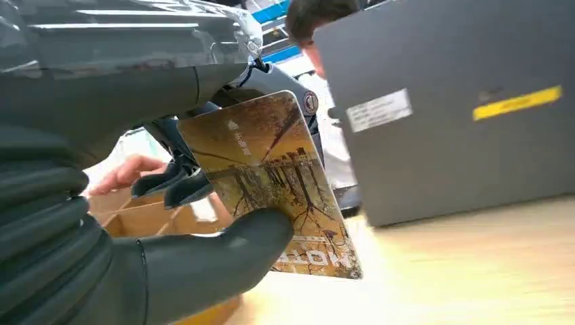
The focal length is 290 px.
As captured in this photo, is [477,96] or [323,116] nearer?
[477,96]

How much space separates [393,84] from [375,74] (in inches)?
0.91

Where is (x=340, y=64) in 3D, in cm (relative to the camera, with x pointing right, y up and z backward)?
(5.5, 11.3, -32.8)

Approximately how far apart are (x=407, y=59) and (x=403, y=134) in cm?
8.3

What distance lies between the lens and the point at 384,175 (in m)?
0.353

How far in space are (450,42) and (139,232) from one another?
37.0 cm

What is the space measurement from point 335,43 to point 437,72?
0.114 metres

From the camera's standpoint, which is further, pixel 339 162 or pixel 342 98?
pixel 339 162

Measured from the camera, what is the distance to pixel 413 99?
322mm

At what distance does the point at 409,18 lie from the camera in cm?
30.2

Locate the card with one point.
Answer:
(268, 186)

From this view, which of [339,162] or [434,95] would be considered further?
[339,162]

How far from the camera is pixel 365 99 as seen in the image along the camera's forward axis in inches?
13.09

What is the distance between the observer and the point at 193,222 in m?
0.258

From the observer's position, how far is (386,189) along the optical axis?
0.358 metres

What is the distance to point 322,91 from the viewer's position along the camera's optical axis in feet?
2.705

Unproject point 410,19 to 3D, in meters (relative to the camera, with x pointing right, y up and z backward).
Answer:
(0.124, 0.152, -0.302)

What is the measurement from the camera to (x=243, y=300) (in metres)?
0.295
